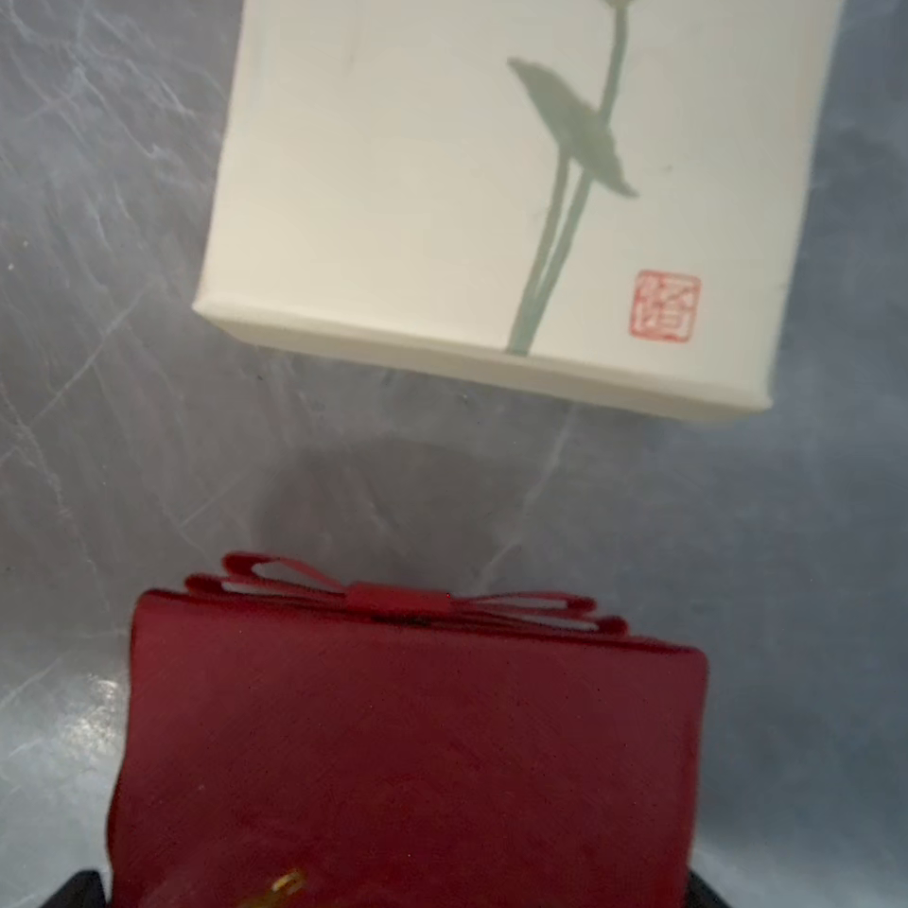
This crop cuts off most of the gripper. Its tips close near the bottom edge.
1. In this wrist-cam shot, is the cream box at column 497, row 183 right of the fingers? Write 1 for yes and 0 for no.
1
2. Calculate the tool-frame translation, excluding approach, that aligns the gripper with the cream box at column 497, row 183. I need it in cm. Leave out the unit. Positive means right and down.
(1.6, -9.0)
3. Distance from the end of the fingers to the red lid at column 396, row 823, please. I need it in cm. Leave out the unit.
1.8
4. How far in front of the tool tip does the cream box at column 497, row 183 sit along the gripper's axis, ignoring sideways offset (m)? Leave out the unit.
0.042
